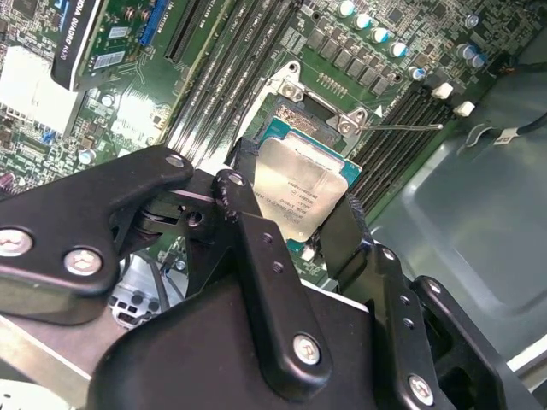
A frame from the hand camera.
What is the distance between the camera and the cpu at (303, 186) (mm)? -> 149
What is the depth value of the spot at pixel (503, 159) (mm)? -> 194
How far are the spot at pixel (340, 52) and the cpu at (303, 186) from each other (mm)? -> 109
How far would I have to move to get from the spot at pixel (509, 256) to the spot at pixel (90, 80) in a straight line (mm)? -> 223
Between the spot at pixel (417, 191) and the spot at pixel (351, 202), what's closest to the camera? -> spot at pixel (351, 202)
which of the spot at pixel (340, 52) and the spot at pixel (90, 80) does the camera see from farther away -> spot at pixel (340, 52)
